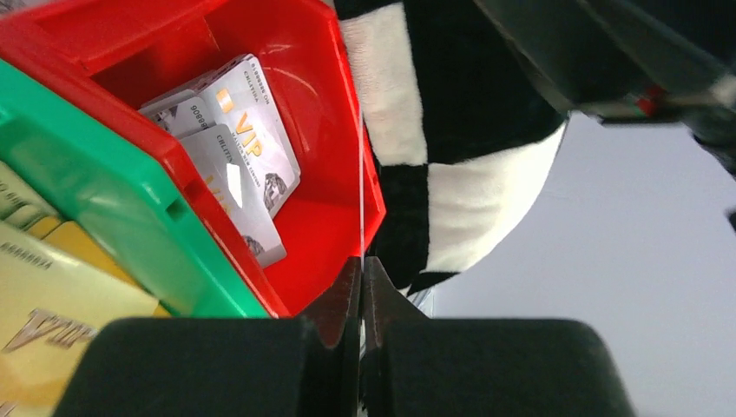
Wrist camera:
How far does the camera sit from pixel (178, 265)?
I'd estimate 14.0 centimeters.
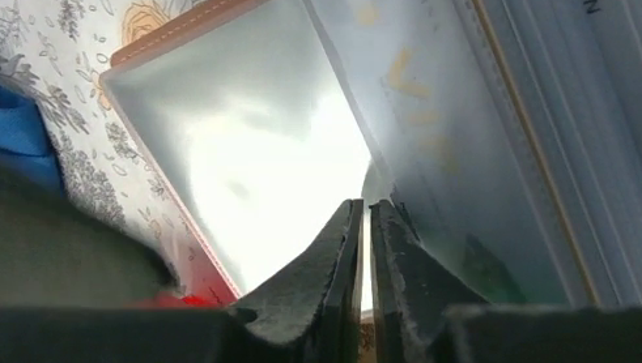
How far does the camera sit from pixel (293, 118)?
I'd estimate 17.2 centimeters.
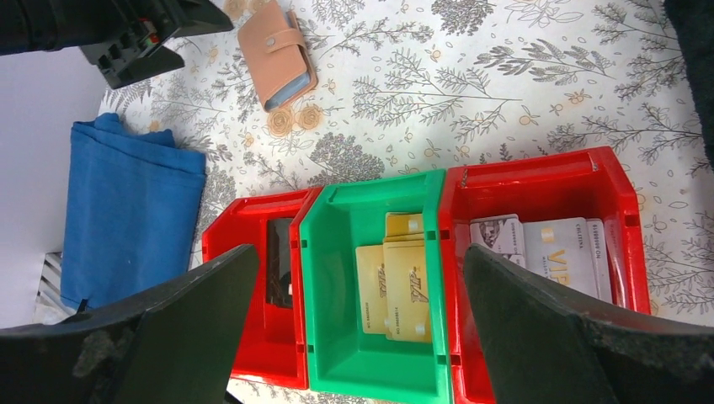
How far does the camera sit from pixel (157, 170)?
I'd estimate 47.1 centimeters.
